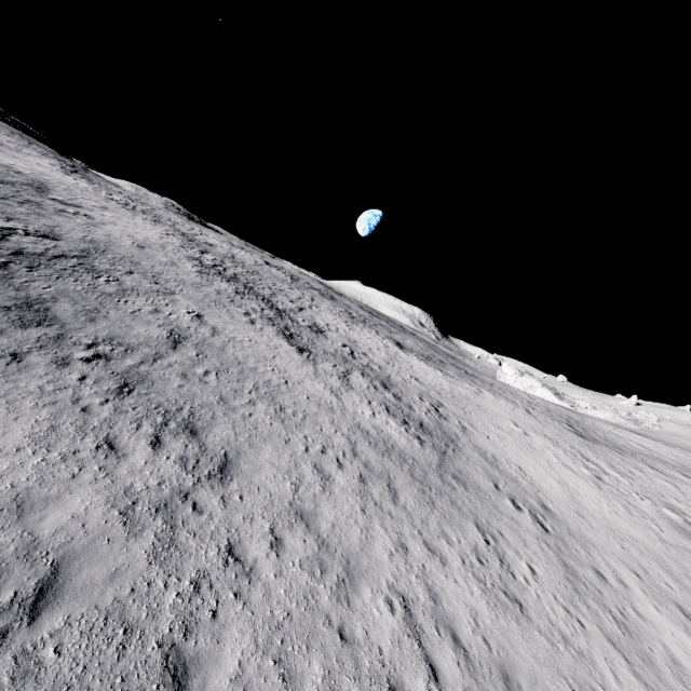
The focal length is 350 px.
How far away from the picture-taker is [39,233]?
1864 centimetres

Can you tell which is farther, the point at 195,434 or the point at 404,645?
the point at 195,434

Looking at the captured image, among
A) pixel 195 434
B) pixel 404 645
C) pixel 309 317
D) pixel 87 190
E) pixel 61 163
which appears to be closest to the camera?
pixel 404 645

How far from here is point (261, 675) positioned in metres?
5.80

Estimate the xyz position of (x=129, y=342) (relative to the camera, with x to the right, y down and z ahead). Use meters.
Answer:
(-8.13, -0.10, 12.97)

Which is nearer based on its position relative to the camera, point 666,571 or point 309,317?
point 666,571

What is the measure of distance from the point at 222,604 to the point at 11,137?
82.2m

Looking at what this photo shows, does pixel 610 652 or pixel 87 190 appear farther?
pixel 87 190

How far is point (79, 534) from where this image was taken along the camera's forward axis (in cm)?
643

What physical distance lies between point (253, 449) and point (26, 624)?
6.02 m

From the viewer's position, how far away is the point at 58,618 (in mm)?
5289

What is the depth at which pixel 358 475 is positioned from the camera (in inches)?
471

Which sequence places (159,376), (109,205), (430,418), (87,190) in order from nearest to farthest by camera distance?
(159,376) < (430,418) < (109,205) < (87,190)

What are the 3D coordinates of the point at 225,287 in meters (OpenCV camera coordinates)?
(-9.46, -4.54, 27.14)

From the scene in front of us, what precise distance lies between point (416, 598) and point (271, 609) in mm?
3742

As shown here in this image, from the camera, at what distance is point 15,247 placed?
15.7m

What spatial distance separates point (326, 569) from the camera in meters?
8.11

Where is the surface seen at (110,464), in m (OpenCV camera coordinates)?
(-5.45, 2.77, 8.02)

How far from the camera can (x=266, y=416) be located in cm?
1276

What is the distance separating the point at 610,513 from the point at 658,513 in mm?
4824

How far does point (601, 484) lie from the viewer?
68.1 ft

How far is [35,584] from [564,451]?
27.7m

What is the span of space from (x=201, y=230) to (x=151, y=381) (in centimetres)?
6019
